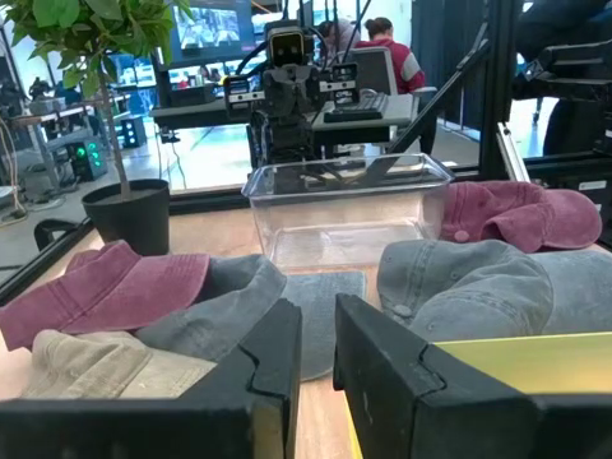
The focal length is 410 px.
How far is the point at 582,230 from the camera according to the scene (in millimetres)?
500

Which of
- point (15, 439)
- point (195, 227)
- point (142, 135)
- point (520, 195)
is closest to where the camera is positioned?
point (15, 439)

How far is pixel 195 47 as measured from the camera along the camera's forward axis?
1355 millimetres

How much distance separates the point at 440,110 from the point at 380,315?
2.383 ft

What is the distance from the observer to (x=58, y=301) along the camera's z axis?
1.190 feet

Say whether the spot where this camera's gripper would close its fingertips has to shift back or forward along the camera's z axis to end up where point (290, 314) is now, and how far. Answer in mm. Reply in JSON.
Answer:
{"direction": "back", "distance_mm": 19}

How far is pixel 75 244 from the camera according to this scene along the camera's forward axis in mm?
661

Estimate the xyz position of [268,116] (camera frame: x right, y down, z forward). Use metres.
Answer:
(-0.052, -0.151, 0.552)

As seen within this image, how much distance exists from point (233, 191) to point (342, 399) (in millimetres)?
559

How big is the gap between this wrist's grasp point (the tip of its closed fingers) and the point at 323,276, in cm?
28.9

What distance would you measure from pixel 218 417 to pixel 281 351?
0.038 m

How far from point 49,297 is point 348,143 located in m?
0.946

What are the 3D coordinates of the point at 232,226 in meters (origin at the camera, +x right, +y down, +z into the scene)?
(-0.125, -0.005, 0.691)

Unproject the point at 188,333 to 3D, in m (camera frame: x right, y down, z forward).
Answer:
(-0.098, 0.085, 0.332)

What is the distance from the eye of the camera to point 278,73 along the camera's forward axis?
535mm

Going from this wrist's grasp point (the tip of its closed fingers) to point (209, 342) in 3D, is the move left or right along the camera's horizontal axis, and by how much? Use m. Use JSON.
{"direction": "left", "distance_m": 0.080}

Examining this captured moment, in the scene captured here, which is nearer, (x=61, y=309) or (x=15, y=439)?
(x=15, y=439)

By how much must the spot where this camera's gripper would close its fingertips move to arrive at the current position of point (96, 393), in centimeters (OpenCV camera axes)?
(-14.7, 9.3, 16.3)

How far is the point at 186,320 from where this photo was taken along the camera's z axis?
1.114ft

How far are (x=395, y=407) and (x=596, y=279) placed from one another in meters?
0.367

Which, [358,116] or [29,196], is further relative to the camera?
[29,196]

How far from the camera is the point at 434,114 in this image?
748 millimetres

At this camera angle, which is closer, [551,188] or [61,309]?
[61,309]

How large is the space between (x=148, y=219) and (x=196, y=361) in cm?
29.8

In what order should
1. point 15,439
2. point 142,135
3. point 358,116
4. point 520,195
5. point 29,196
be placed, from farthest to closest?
point 142,135 → point 29,196 → point 358,116 → point 520,195 → point 15,439

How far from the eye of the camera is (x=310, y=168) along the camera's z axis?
1.910ft

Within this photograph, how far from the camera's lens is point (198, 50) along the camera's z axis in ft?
4.492
